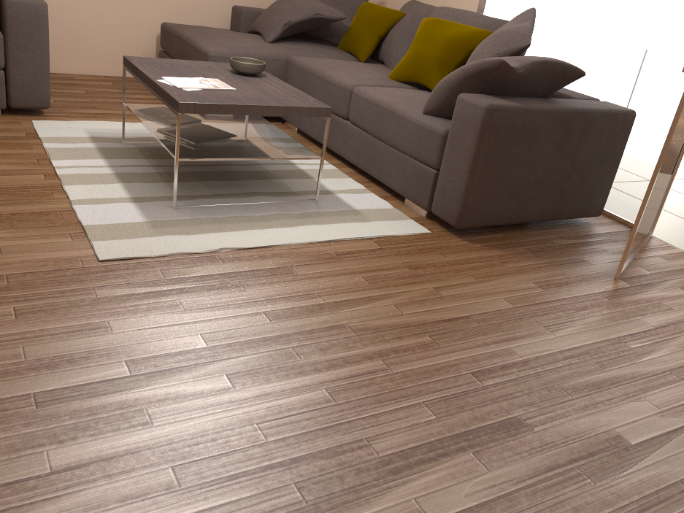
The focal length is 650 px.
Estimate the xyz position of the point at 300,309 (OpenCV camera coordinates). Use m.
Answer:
(-0.17, 0.22, 2.62)

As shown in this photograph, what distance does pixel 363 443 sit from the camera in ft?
6.44

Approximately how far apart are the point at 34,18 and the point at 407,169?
258cm

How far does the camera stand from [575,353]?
8.73 ft

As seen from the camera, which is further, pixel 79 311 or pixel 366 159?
pixel 366 159

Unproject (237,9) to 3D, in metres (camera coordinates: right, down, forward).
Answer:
(-0.94, -2.24, 5.84)

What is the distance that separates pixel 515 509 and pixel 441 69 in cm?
327

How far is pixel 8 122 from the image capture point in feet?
13.8

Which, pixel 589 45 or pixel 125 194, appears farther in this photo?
pixel 589 45

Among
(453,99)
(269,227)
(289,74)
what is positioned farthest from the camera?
(289,74)

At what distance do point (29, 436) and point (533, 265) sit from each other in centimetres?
255

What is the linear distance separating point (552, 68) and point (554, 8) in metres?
1.36

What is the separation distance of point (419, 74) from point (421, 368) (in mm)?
2749

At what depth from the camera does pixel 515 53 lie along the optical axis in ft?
12.7

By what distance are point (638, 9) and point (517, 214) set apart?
1.63 metres

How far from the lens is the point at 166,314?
2436 mm

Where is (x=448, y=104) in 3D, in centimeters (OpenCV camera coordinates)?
(61, -87, 371)

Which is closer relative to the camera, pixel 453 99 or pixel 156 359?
pixel 156 359

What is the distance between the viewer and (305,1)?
17.7 ft

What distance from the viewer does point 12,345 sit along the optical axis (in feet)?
6.94

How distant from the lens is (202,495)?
5.51 ft

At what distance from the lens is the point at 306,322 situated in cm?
254

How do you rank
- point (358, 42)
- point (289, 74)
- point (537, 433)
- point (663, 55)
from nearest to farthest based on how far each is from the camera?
1. point (537, 433)
2. point (663, 55)
3. point (289, 74)
4. point (358, 42)
